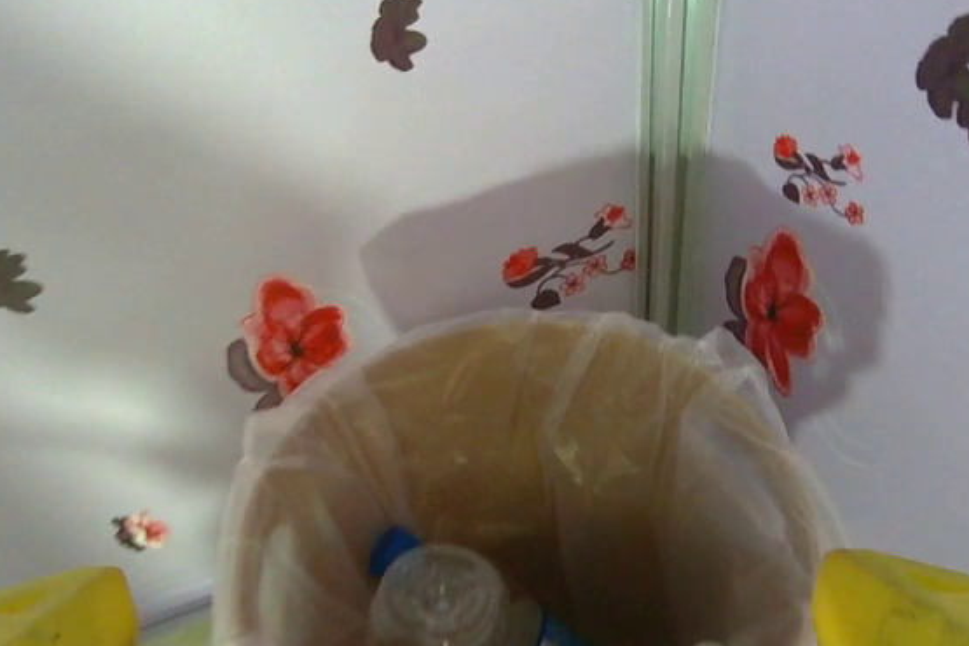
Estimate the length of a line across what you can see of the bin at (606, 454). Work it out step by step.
Actual size ≈ 23.6 cm
Opposite edges: (222, 527), (838, 527)
Size in the image = 838 − 222 = 616 px
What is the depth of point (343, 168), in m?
0.419
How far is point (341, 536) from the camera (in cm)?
34.0
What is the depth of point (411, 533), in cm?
38.5
